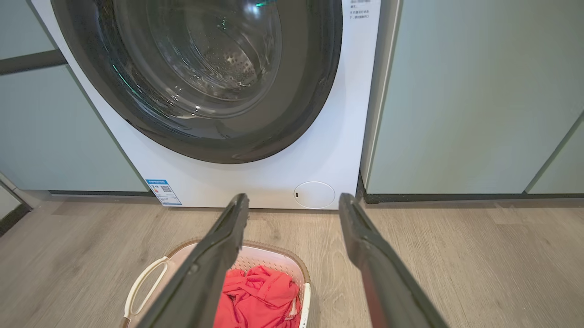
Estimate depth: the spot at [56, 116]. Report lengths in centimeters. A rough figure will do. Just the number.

54

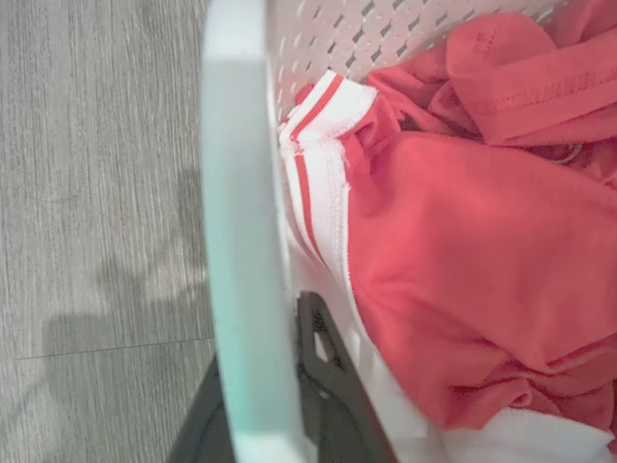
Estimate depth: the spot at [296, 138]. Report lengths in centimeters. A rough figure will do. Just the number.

17

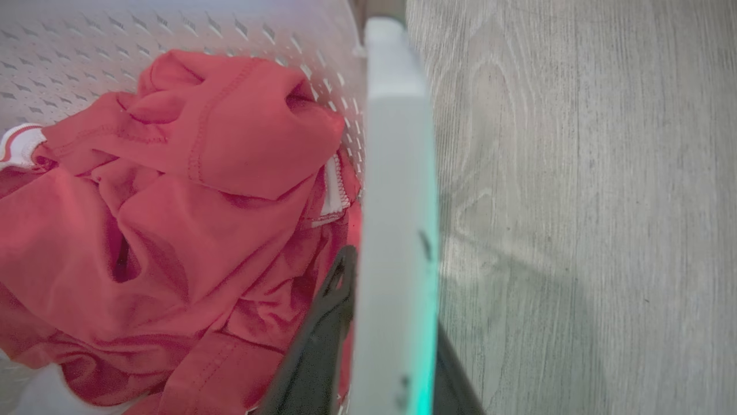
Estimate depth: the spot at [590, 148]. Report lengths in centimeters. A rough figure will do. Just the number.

21

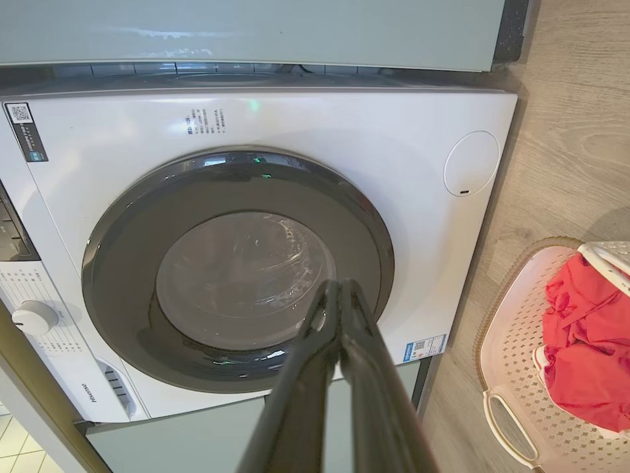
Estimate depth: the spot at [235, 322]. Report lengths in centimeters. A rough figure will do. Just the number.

61

